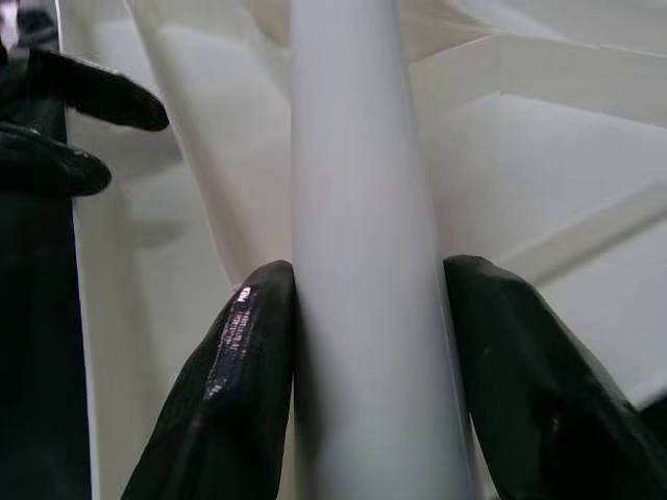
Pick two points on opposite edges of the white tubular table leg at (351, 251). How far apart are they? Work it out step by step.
True span ≈ 3.1 cm
Opposite edges: (293, 256), (437, 245)
Apparent span = √((437 − 293)² + (256 − 245)²) = 144 px
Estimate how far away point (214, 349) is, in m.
0.064
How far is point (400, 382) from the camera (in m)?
0.072
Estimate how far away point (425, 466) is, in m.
0.068
